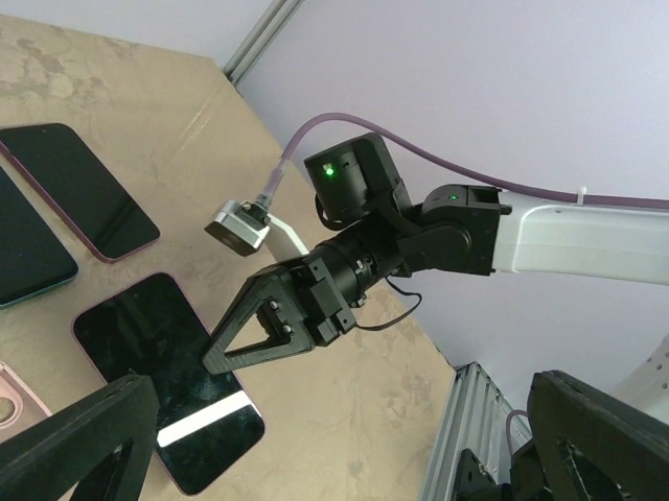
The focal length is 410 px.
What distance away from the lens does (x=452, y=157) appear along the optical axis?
68.4 cm

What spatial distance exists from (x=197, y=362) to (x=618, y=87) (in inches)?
25.70

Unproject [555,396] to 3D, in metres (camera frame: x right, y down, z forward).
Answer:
(0.045, 0.030, 0.083)

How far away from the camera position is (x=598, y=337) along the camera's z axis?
67.9cm

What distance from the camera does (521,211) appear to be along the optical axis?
0.303 meters

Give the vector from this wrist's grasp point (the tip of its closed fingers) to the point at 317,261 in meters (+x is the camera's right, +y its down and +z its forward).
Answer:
(-0.015, -0.027, 0.198)

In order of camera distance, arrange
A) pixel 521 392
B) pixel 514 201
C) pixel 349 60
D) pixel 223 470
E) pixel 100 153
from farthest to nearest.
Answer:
pixel 521 392 → pixel 349 60 → pixel 100 153 → pixel 514 201 → pixel 223 470

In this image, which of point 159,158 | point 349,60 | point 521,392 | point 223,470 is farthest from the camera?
point 521,392

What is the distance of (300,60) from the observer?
0.737m

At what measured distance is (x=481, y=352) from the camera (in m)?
0.765

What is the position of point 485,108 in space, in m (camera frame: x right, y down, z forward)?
(0.237, -0.228, 0.644)

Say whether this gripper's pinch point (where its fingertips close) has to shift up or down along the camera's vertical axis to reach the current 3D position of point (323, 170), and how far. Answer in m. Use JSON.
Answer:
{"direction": "up", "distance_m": 0.100}

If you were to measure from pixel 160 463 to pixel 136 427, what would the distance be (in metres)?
0.253

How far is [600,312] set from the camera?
2.184ft

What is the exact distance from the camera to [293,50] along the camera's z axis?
0.737 metres

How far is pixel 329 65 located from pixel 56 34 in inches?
16.05

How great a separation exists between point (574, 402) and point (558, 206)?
0.866ft

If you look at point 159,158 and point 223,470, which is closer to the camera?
point 223,470

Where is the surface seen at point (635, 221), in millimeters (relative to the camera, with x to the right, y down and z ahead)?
(209, -21, 282)

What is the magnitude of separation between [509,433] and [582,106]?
0.546 meters

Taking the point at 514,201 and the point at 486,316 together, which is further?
the point at 486,316

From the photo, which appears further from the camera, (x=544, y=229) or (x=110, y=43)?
(x=110, y=43)

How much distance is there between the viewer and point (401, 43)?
26.18 inches

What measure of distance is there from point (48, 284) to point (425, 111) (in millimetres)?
586

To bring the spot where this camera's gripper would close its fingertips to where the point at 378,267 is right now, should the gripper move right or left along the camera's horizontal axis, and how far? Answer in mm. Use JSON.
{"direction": "right", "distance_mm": 35}

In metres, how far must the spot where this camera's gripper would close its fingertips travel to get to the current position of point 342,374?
0.415

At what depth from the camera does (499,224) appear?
30.6cm
